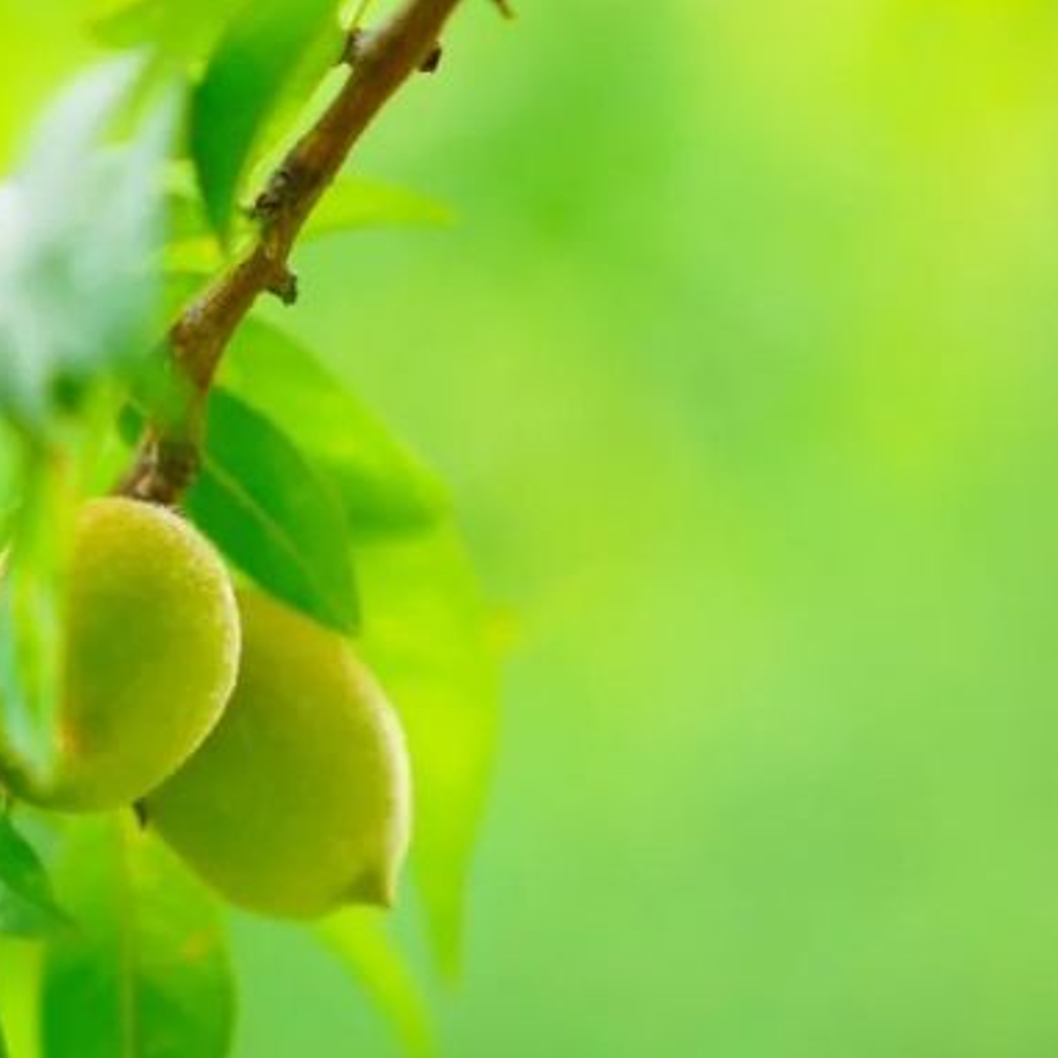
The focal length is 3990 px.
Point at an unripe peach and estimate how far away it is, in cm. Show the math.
Location: (295, 778)
Edge pixels: (292, 917), (298, 612)
Size in pixels = √((298 − 292)² + (917 − 612)²) = 305 px
True size ≈ 3.4 cm
Depth = focal length × true size / size in pixels = 3990 × 3.4 / 305 = 44.5 cm
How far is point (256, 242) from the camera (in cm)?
41.0
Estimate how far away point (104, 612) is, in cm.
40.4
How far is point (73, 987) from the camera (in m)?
0.45
